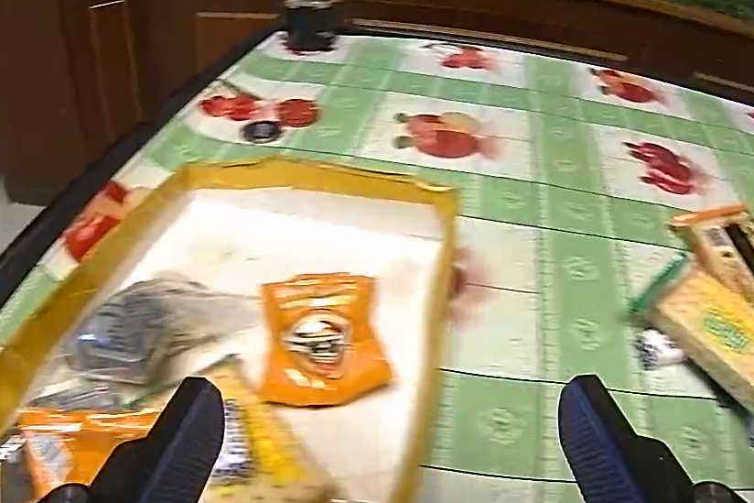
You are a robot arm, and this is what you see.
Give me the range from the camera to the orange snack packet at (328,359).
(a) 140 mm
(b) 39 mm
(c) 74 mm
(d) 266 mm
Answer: (d)
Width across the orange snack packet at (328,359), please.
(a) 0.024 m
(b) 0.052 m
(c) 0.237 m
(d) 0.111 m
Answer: (b)
